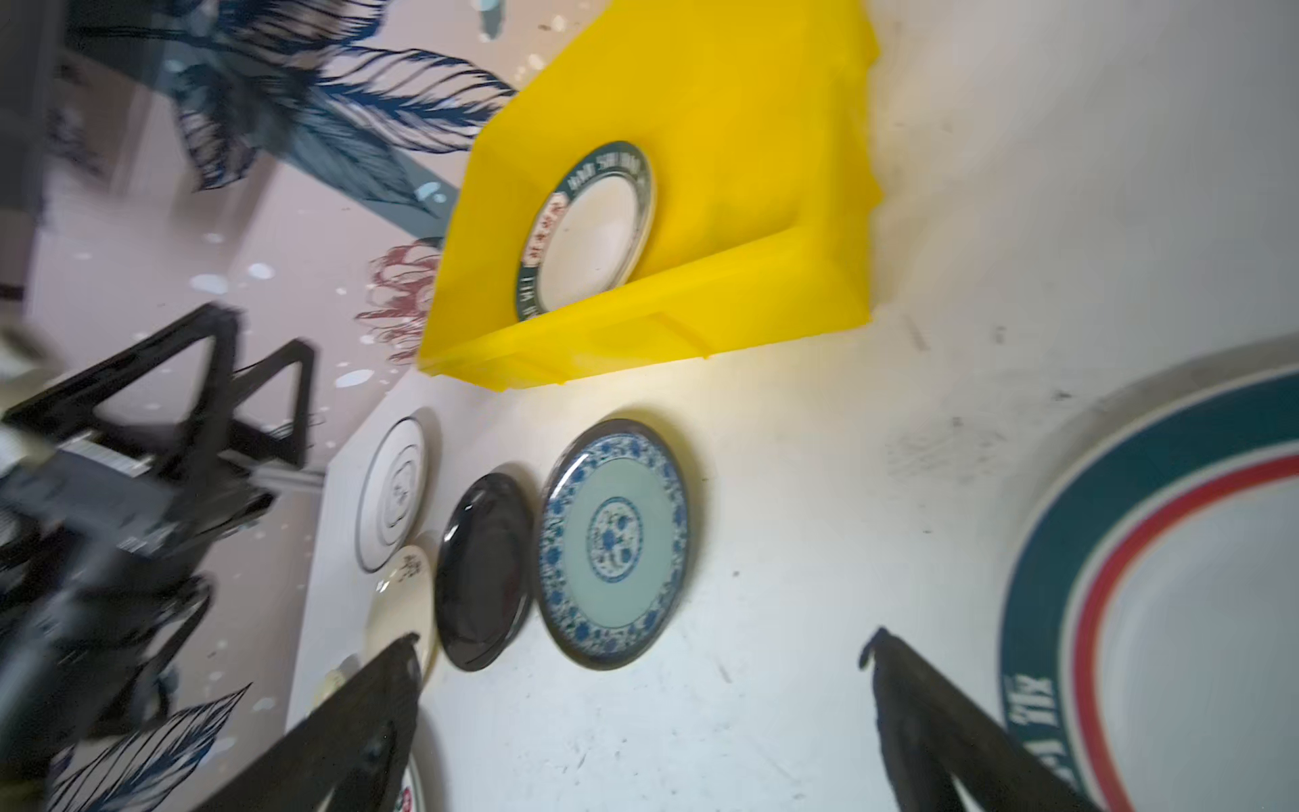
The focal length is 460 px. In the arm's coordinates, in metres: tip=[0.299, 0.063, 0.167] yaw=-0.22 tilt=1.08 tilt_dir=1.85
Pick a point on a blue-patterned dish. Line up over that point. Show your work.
Blue-patterned dish: pixel (616, 514)
Going straight down, the gripper lands at: (883, 634)
Gap right in the image ≈ -0.164 m
Gap up in the image ≈ 0.070 m
Image right, in the arm's axes = (cos(yaw), sin(yaw)) = (cos(-0.22), sin(-0.22)) = (0.976, -0.218)
Image up, in the arm's axes = (-sin(yaw), cos(yaw)) = (0.218, 0.976)
Move = gap right * image right + gap up * image up = -0.164 * (0.976, -0.218) + 0.070 * (0.218, 0.976) = (-0.145, 0.104) m
New position = tip + move = (0.299, 0.063) + (-0.145, 0.104) = (0.154, 0.167) m
Distance to move = sqrt((-0.145)^2 + 0.104^2) = 0.178 m
Lined up before moving (within 0.02 m)? 0.178 >= 0.02, so no
